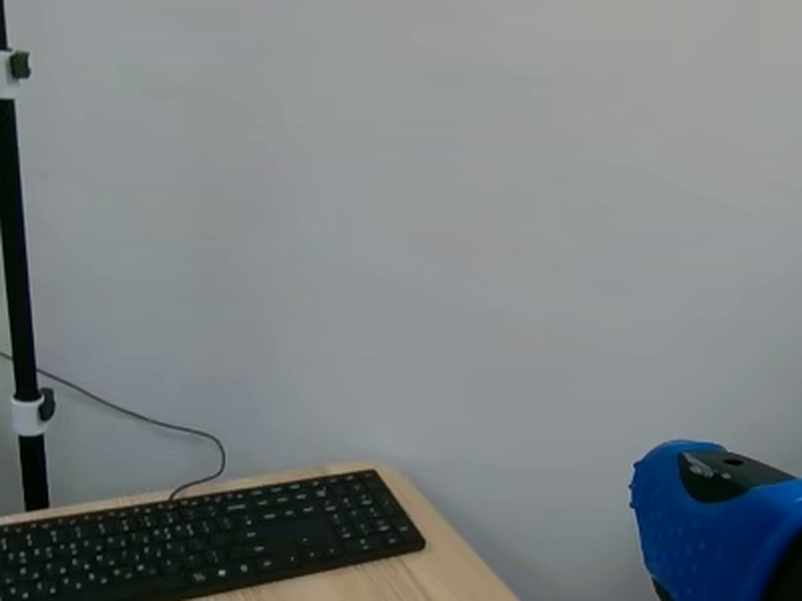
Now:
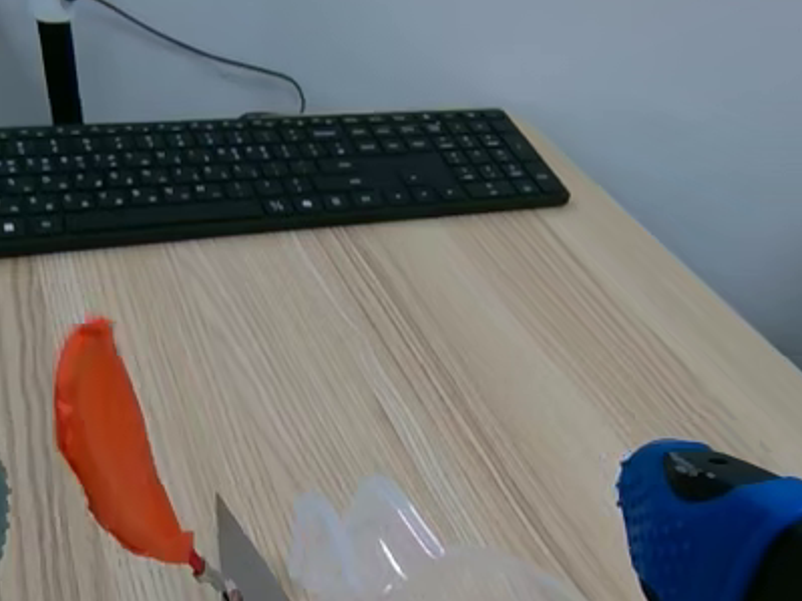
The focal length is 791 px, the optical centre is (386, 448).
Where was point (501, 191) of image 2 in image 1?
[372, 546]
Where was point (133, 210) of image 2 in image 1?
[89, 591]
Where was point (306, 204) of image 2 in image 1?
[221, 573]
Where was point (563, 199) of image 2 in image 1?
[421, 546]
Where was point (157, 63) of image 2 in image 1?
[107, 424]
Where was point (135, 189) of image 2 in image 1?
[91, 573]
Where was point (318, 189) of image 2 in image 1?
[230, 559]
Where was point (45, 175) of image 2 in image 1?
[22, 567]
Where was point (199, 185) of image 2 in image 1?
[140, 565]
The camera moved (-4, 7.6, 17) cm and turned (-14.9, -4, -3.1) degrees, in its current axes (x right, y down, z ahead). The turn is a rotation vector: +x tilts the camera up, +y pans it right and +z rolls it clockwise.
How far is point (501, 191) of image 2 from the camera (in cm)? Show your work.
Same point in image 1: (372, 546)
Lens distortion: small
Corrected for the turn = (372, 546) rotated by (14.9, 4, 3.1) degrees = (428, 340)
Disparity in y = 340 − 191 = 149 px
Pixels from centre = 340 − 448 = -108 px
Depth = (focal length × move down − pixels from centre × move ahead) / disparity = (791 × 7.6 − (-108) × 17) / 149 = (6011.6 − (-1836)) / 149 = 7847.6 / 149 = 52.7 cm
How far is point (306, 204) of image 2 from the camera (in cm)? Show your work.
Same point in image 1: (221, 573)
Lens distortion: small
Corrected for the turn = (221, 573) rotated by (14.9, 4, 3.1) degrees = (278, 358)
Disparity in y = 358 − 204 = 154 px
Pixels from centre = 358 − 448 = -90 px
Depth = (focal length × move down − pixels from centre × move ahead) / disparity = (791 × 7.6 − (-90) × 17) / 154 = (6011.6 − (-1530)) / 154 = 7541.6 / 154 = 49.0 cm
